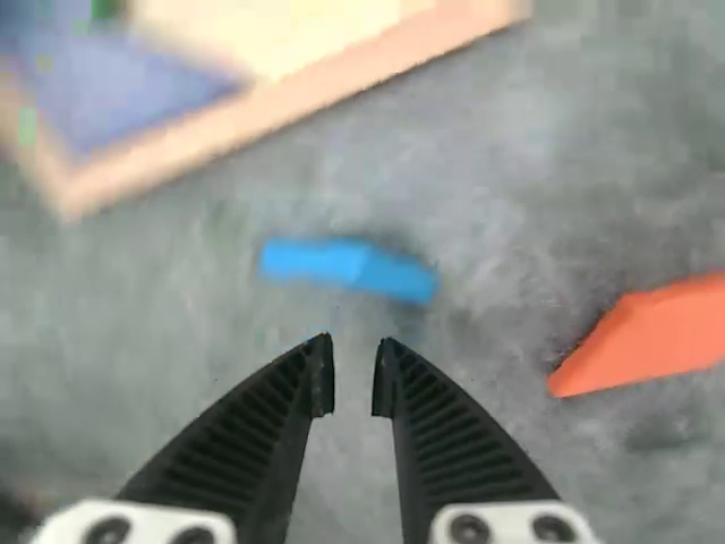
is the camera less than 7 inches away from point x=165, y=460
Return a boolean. True
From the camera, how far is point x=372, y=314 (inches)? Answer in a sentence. The scene depth at point x=372, y=314 is 5.9 inches.
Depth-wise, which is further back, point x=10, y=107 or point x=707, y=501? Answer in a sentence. Of point x=10, y=107 and point x=707, y=501, the more distant from the viewpoint is point x=707, y=501.
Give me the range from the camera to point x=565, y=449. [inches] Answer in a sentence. The distance from the camera to point x=565, y=449 is 6.7 inches.
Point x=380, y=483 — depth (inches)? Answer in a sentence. Point x=380, y=483 sits 6.9 inches from the camera.
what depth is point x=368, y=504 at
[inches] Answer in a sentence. The distance from the camera to point x=368, y=504 is 7.0 inches.
